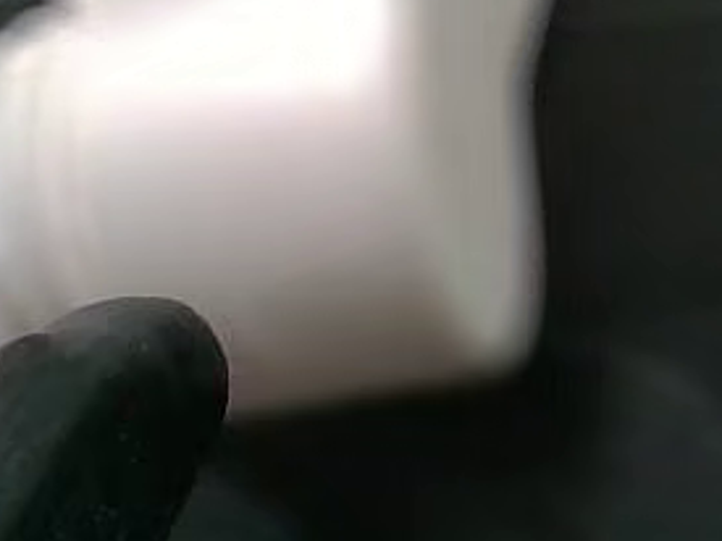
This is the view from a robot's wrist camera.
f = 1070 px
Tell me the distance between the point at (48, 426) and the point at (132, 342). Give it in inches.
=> Approximately 0.6 inches.
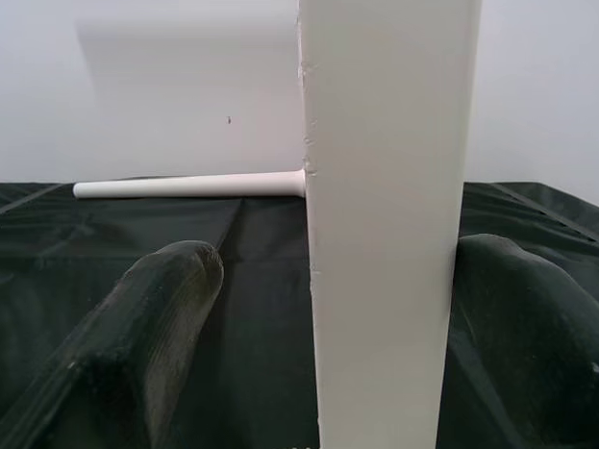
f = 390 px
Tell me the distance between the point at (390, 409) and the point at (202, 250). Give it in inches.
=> Approximately 2.7 inches.
